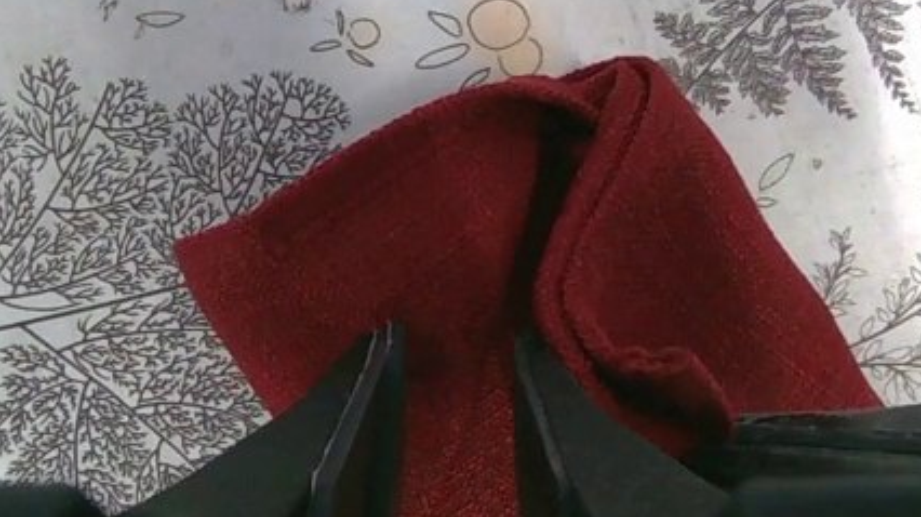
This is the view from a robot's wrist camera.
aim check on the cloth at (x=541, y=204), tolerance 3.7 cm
Yes.
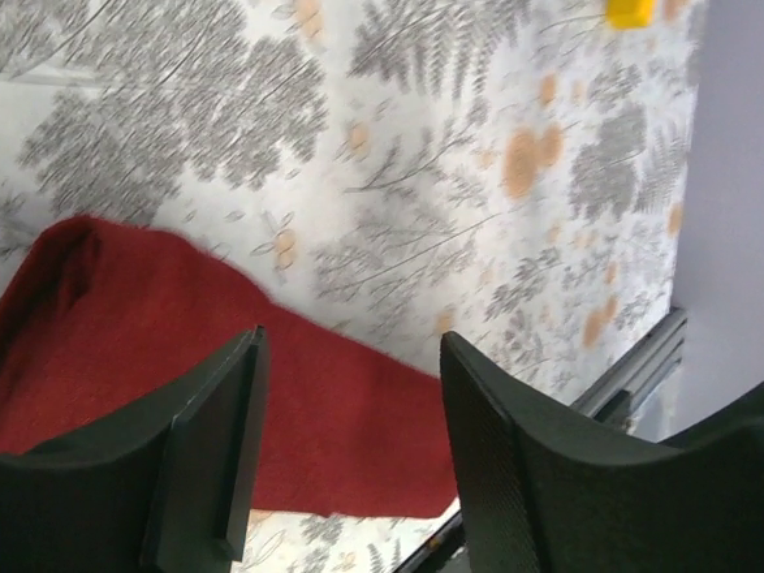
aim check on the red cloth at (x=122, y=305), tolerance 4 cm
No.
